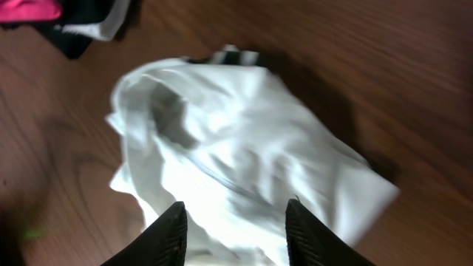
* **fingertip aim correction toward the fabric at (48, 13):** 22.2 centimeters left, 8.2 centimeters up
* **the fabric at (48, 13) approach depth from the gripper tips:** 24.0 centimeters
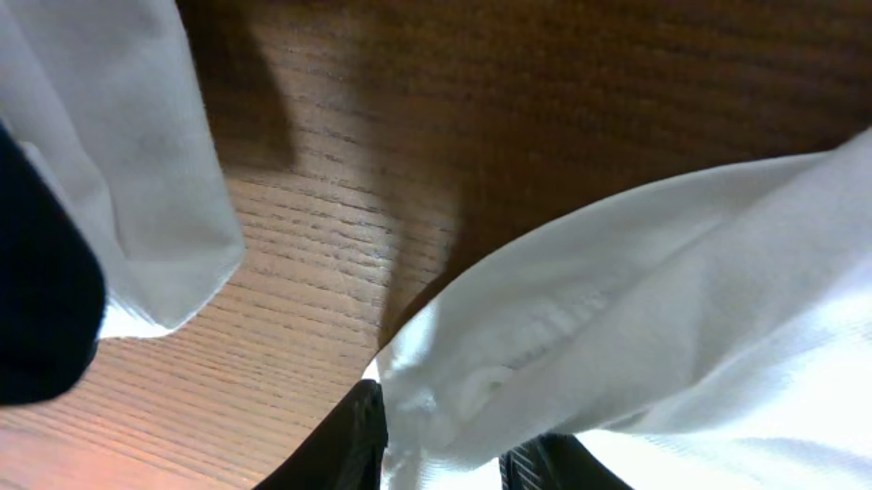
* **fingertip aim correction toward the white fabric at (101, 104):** 4.5 centimeters left, 6.3 centimeters up
